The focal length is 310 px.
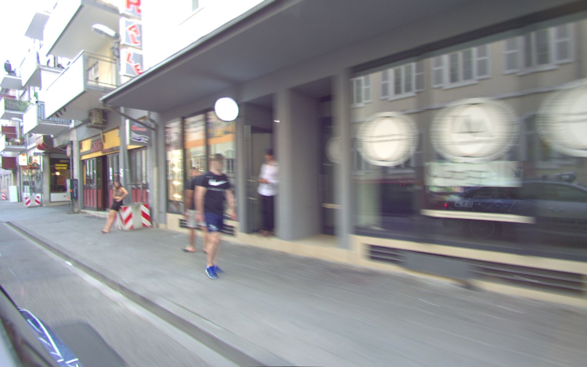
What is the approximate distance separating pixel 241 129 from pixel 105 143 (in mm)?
9341

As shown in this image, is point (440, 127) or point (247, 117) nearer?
point (440, 127)

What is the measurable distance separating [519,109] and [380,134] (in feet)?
21.9

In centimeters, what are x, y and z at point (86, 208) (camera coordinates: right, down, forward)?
(-1012, 127, 1528)

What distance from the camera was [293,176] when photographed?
590 cm

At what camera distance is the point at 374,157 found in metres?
4.73

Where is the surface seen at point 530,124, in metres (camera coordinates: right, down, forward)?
(2.74, -0.64, 3.45)

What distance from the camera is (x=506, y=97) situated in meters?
8.75

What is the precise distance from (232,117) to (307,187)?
2.26 meters

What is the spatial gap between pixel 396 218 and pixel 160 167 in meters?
7.47

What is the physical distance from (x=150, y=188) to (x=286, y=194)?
609cm

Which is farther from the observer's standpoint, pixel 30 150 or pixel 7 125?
pixel 7 125

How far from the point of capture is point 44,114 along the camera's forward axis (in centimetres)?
1552

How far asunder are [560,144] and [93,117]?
47.9 ft

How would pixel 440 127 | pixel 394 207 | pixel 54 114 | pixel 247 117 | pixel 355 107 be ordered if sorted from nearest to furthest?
1. pixel 440 127
2. pixel 394 207
3. pixel 355 107
4. pixel 247 117
5. pixel 54 114

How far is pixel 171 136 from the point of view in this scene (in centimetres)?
890

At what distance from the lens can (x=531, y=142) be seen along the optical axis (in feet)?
11.3

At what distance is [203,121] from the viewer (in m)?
7.77

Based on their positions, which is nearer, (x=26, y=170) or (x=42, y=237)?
(x=42, y=237)

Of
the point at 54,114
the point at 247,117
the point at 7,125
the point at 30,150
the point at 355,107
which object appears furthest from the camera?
the point at 7,125

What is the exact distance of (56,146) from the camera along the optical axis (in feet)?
61.8

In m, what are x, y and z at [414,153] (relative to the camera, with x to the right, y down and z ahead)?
(1.78, -0.41, 4.32)

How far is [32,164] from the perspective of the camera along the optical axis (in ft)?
76.8
